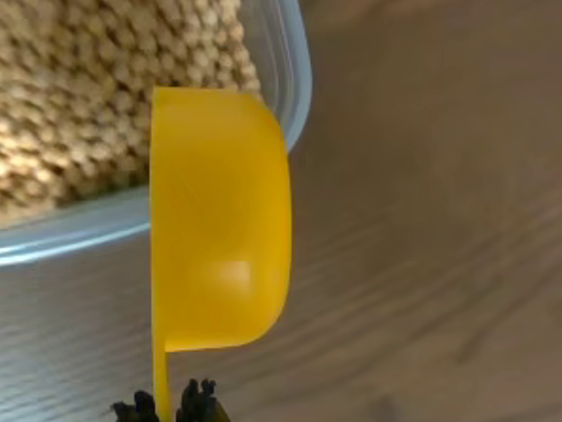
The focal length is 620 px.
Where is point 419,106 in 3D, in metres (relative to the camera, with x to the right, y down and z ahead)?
(0.066, -0.051, 0.325)

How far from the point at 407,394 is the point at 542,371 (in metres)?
0.081

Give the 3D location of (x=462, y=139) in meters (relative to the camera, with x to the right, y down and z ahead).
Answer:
(0.089, -0.036, 0.335)

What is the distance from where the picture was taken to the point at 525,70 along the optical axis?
35.0 centimetres

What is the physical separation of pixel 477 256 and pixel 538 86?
9.5cm

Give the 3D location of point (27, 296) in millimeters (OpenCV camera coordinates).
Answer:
(-108, 37, 248)

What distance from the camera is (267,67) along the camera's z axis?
0.739ft

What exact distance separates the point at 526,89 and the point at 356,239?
0.123 metres

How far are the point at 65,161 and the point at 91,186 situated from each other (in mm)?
13

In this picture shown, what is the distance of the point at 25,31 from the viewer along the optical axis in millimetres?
199

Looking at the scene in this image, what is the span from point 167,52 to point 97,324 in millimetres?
122

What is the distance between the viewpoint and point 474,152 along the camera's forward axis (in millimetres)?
338

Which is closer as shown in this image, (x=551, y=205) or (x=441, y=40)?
(x=441, y=40)

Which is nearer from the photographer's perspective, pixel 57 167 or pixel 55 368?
pixel 57 167

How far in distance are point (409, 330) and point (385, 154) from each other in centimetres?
8.9

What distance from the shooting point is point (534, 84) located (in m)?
0.353

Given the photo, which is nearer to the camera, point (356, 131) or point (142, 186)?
point (142, 186)

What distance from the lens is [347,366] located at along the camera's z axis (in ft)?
1.019

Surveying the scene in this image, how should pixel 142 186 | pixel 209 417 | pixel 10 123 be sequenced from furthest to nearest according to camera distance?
1. pixel 142 186
2. pixel 10 123
3. pixel 209 417

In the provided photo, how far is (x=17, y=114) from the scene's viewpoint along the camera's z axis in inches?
7.79

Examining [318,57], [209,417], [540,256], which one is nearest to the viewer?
[209,417]

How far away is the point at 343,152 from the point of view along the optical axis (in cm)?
30.9

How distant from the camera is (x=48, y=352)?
0.252 meters
